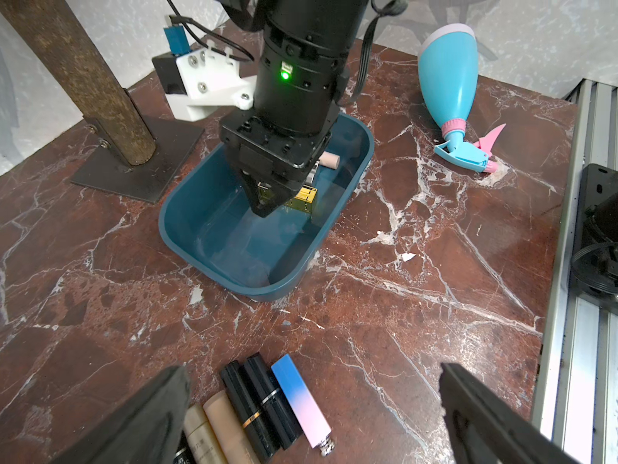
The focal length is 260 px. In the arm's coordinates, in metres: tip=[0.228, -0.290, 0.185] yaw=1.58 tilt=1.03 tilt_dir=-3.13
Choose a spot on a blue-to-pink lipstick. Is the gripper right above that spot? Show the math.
Blue-to-pink lipstick: at (300, 402)
Going straight down, the gripper lands at: (313, 394)
Error right in the picture: about -0.012 m
Error up in the picture: about -0.006 m
Picture right, in the arm's axes = (cos(yaw), sin(yaw)) = (cos(1.58), sin(1.58)) = (-0.009, 1.000)
Picture up, in the arm's axes = (-sin(yaw), cos(yaw)) = (-1.000, -0.009)
Move = error right * picture right + error up * picture up = -0.012 * (-0.009, 1.000) + (-0.006) * (-1.000, -0.009) = (0.006, -0.012) m
New position = tip + move = (0.228, -0.290) + (0.006, -0.012) = (0.234, -0.302) m
Length of the move = sqrt(0.006^2 + (-0.012)^2) = 0.013 m
Lined up (within 0.02 m)? 0.013 < 0.02, so yes
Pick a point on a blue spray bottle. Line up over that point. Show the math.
Blue spray bottle: at (452, 79)
Going straight down, the gripper lands at: (313, 394)
Error right in the picture: about 0.203 m
Error up in the picture: about 0.365 m
Picture right, in the arm's axes = (cos(yaw), sin(yaw)) = (cos(1.58), sin(1.58)) = (-0.009, 1.000)
Picture up, in the arm's axes = (-sin(yaw), cos(yaw)) = (-1.000, -0.009)
Move = error right * picture right + error up * picture up = 0.203 * (-0.009, 1.000) + 0.365 * (-1.000, -0.009) = (-0.367, 0.200) m
New position = tip + move = (0.228, -0.290) + (-0.367, 0.200) = (-0.139, -0.090) m
Length of the move = sqrt((-0.367)^2 + 0.200^2) = 0.418 m
Lined up to begin with (within 0.02 m)? 0.418 >= 0.02, so no
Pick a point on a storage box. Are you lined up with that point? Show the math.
Storage box: at (223, 237)
Going straight down, the gripper lands at: (313, 394)
Error right in the picture: about -0.112 m
Error up in the picture: about 0.158 m
Picture right, in the arm's axes = (cos(yaw), sin(yaw)) = (cos(1.58), sin(1.58)) = (-0.009, 1.000)
Picture up, in the arm's axes = (-sin(yaw), cos(yaw)) = (-1.000, -0.009)
Move = error right * picture right + error up * picture up = -0.112 * (-0.009, 1.000) + 0.158 * (-1.000, -0.009) = (-0.157, -0.113) m
New position = tip + move = (0.228, -0.290) + (-0.157, -0.113) = (0.071, -0.403) m
Length of the move = sqrt((-0.157)^2 + (-0.113)^2) = 0.193 m
Lined up (within 0.02 m)? 0.193 >= 0.02, so no
